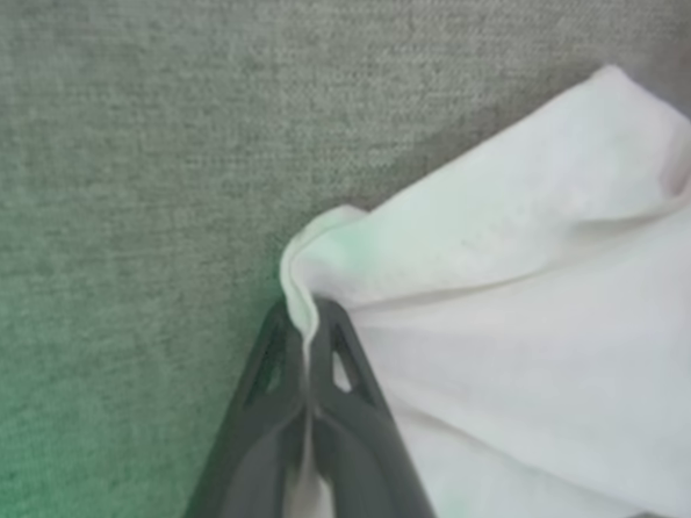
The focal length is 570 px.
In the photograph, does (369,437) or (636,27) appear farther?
(636,27)

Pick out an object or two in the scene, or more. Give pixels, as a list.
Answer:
- white fabric [526,332]

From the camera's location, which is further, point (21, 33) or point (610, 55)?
point (610, 55)

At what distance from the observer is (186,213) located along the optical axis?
8.0 cm

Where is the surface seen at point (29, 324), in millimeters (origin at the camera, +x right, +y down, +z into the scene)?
(-43, 9, 75)

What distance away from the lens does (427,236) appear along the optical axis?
0.303ft

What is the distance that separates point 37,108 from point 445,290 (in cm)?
6.7

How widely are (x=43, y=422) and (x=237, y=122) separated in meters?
0.050

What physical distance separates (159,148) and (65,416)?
0.130 feet

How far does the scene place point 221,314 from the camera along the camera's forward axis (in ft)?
0.275

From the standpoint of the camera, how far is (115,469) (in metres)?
0.082

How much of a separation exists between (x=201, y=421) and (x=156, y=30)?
0.056 m

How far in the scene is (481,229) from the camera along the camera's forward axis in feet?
0.311

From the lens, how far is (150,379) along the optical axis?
8.2cm

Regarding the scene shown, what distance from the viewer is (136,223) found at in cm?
7.8

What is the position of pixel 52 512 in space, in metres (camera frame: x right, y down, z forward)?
(-0.042, 0.036, 0.080)

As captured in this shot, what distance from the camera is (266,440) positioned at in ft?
0.230
